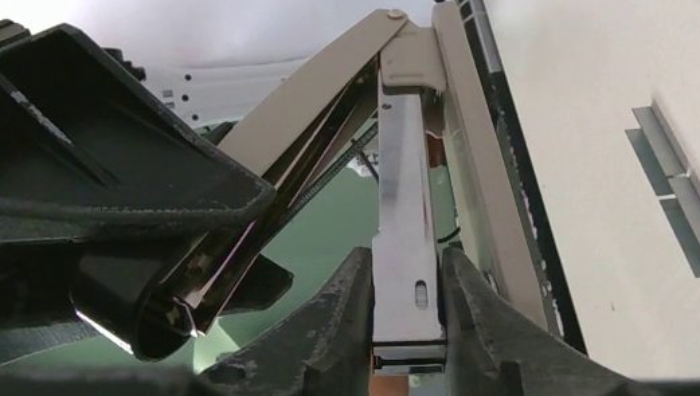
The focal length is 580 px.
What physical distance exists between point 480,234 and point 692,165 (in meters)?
0.091

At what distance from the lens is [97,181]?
0.143 metres

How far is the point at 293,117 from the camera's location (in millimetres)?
178

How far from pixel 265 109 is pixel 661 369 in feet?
0.647

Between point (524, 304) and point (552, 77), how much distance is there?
0.244m

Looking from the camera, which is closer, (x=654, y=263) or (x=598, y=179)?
(x=654, y=263)

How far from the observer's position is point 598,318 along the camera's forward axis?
1.032ft

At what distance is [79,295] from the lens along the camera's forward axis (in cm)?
14.1

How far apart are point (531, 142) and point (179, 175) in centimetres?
33.2

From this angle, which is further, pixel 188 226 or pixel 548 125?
pixel 548 125

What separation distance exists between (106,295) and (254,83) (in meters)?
0.423

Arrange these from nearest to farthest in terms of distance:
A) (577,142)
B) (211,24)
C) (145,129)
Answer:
(145,129)
(577,142)
(211,24)

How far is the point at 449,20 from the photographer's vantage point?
22.5 centimetres

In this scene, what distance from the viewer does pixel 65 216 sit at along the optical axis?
13.3 centimetres

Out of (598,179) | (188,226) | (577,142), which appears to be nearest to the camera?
(188,226)

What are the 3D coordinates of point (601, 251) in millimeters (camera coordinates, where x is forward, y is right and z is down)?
(296, 134, 29)

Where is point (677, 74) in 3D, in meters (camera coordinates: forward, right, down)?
(0.189, 0.115, -0.043)

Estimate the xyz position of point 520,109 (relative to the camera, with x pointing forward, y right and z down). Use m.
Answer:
(0.442, 0.134, -0.070)

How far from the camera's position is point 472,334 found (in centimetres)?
8.7

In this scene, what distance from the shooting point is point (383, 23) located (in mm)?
220

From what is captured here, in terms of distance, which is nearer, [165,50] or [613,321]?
[613,321]

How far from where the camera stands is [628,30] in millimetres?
227

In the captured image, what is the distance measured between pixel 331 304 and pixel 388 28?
0.143 metres
